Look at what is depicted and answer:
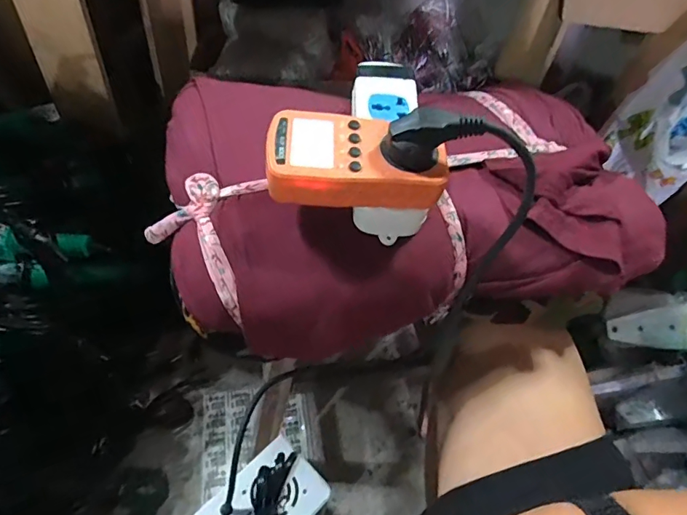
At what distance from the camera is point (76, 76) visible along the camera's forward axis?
0.74 metres

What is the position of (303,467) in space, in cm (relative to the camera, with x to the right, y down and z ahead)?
(-4.9, 25.7, 57.2)

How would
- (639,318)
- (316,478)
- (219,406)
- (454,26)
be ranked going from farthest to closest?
(454,26) → (219,406) → (639,318) → (316,478)

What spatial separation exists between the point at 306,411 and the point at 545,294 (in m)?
0.53

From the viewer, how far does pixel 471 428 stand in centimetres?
42.2

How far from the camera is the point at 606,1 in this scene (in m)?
0.65

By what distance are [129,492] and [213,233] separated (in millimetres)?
567

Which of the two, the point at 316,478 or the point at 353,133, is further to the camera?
the point at 316,478

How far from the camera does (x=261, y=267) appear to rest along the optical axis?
13.32 inches

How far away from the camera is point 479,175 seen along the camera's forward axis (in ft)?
1.41

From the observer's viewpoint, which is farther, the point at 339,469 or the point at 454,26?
the point at 454,26

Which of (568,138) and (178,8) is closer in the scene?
(568,138)

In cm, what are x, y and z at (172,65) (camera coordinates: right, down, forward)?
(-46.1, -51.5, 125.4)

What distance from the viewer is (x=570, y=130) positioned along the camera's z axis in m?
0.49

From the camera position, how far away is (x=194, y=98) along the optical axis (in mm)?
433

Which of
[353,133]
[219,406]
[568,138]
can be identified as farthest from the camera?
[219,406]

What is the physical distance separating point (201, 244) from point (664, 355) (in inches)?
27.75

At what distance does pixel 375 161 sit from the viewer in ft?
1.07

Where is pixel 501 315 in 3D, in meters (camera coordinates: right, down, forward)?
(0.146, 0.053, 0.430)

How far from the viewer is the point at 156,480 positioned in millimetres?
723

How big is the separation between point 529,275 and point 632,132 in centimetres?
46.6

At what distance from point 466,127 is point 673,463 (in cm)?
55.2

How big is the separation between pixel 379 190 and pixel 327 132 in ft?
0.19
